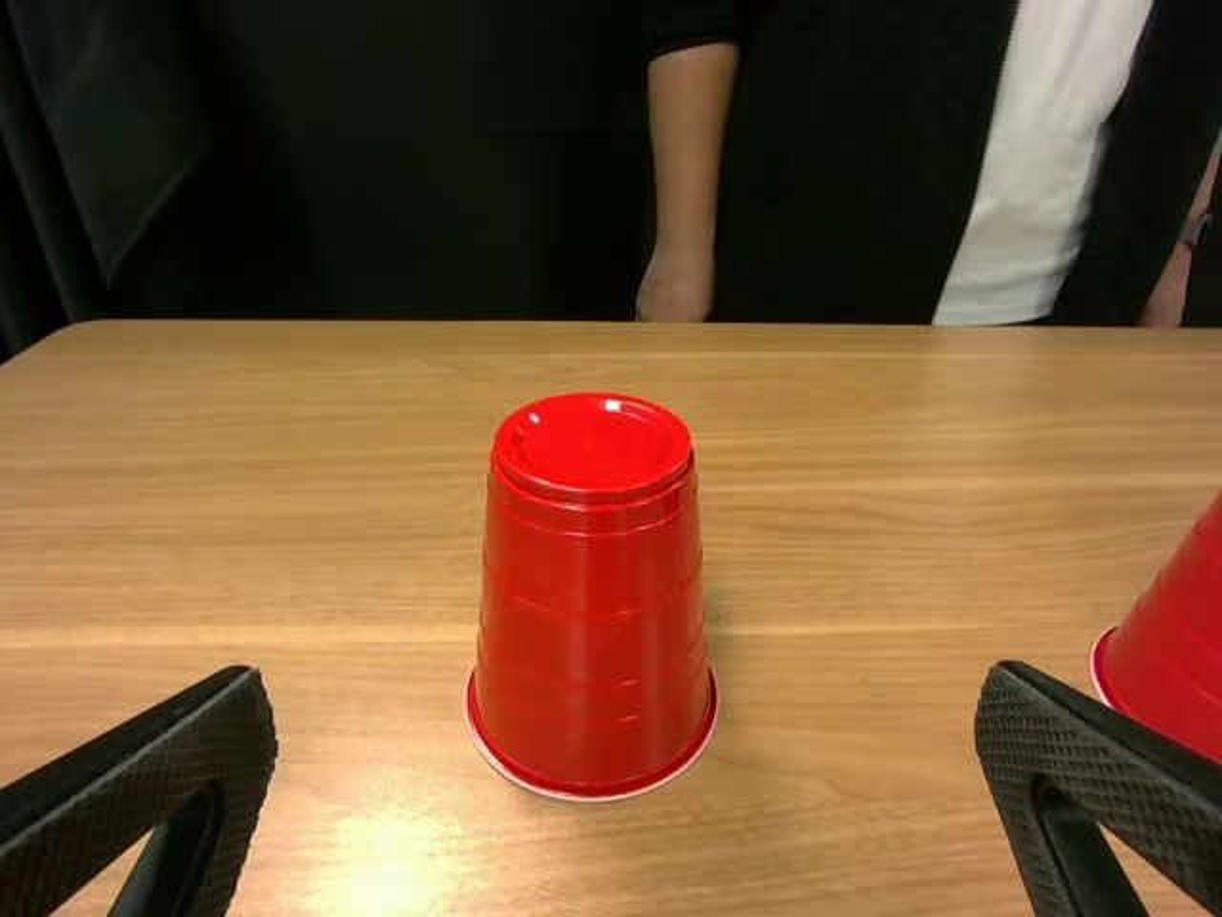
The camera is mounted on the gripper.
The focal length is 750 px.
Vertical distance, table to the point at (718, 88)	171 mm.
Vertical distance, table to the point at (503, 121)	139 mm.
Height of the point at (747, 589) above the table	0 mm.
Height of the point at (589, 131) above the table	132 mm.
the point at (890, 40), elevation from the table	210 mm.
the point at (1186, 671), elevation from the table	34 mm.
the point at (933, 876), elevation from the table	0 mm.
